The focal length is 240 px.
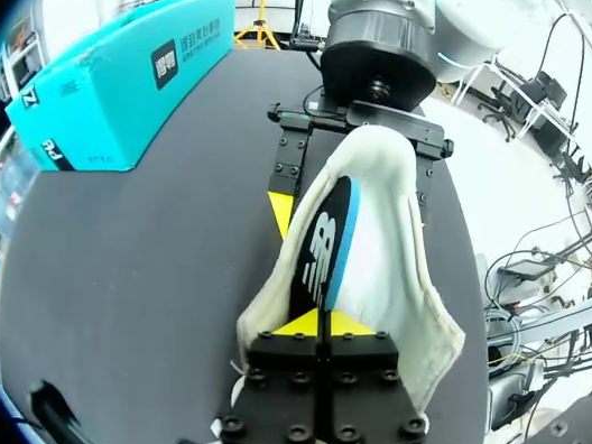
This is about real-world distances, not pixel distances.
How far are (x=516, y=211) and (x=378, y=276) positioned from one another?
2120mm

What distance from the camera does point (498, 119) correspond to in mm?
1937

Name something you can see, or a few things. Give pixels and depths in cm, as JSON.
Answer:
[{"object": "insole", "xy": [322, 255], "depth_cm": 12.1}, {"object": "shoe", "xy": [389, 221], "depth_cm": 13.4}]

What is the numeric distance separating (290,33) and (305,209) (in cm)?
296.7

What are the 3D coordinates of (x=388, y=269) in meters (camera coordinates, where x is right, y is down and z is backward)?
(0.056, 0.029, -0.134)

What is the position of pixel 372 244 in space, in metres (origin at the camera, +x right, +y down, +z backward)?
(0.047, 0.014, -0.139)

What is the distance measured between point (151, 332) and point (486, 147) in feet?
8.616

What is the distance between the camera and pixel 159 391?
0.424 ft

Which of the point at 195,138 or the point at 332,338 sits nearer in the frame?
the point at 332,338

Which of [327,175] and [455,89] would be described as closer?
[327,175]

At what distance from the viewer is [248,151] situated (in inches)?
10.02

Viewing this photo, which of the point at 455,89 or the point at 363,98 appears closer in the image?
the point at 363,98

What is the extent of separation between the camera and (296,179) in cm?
17.5

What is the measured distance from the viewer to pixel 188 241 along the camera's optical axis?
19.7 centimetres

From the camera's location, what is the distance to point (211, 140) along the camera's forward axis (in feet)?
0.854

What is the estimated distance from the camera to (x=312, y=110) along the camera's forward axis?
0.169 m

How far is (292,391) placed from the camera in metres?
0.061

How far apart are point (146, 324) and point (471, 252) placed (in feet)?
1.116
